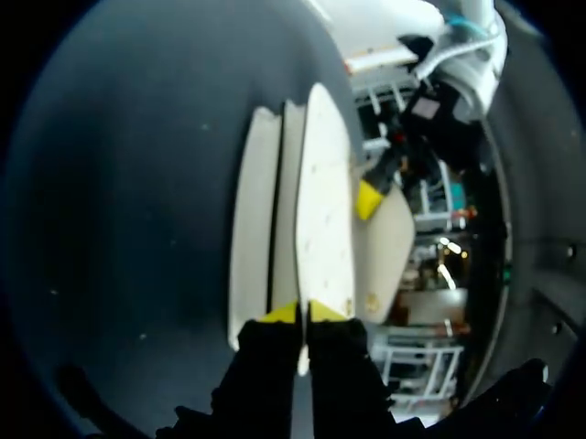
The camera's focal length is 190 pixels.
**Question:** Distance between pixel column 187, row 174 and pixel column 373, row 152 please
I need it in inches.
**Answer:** The distance is about 119.1 inches.

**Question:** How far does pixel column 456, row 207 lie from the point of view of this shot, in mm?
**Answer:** Approximately 1861 millimeters.

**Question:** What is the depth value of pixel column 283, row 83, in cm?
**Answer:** About 18.7 centimeters.

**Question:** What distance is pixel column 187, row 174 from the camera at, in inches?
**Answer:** Depth: 3.8 inches.

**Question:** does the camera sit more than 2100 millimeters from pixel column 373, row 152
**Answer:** Yes.

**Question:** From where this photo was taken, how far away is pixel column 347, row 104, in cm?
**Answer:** That's 42.5 centimeters.

